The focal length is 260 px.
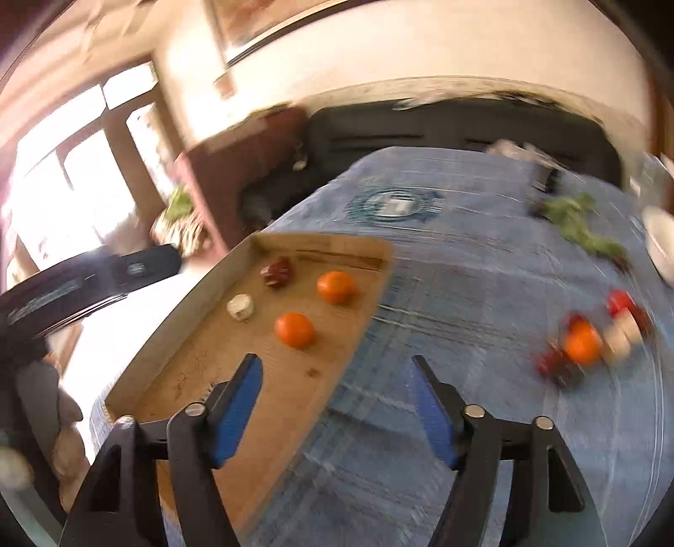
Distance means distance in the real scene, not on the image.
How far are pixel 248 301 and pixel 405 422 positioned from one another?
192mm

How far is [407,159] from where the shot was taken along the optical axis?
0.52 metres

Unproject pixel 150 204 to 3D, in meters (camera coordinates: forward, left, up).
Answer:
(2.471, 2.231, 1.057)

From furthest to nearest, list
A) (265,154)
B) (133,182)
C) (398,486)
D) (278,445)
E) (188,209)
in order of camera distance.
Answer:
(133,182) > (188,209) > (265,154) > (278,445) > (398,486)

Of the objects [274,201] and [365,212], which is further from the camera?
[274,201]

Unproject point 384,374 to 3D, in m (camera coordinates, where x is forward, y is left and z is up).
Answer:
(0.195, -0.041, -0.067)

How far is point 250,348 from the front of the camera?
0.24 m

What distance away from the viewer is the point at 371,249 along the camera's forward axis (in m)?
0.27

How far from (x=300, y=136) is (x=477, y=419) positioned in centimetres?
186.0

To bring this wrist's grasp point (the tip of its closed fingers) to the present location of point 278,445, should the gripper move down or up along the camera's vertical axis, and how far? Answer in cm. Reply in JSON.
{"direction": "down", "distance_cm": 7.9}

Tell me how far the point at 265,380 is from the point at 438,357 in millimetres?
146

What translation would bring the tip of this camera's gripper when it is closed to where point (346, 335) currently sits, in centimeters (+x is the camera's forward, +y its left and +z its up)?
(9.8, -1.1, -0.4)

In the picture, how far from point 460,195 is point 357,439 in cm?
39.0

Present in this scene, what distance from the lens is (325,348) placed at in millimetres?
222

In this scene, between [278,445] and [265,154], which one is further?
[265,154]

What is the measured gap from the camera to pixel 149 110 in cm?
200.7

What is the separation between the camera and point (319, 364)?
0.21 m

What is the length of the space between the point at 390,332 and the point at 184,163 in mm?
1434

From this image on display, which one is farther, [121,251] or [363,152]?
[121,251]

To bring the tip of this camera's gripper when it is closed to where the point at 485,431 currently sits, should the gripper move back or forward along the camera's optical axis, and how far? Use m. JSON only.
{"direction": "back", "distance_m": 0.069}

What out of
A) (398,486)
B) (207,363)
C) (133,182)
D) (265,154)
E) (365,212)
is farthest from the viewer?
(133,182)

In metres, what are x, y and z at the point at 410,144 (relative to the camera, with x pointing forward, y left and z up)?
(1.144, -0.400, 0.752)

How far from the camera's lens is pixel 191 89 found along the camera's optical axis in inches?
75.85

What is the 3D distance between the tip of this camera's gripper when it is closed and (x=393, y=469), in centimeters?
9.2

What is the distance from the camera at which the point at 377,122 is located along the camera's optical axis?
46.93 inches

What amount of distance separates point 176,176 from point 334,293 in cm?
349.1

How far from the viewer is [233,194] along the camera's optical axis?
139.8 cm
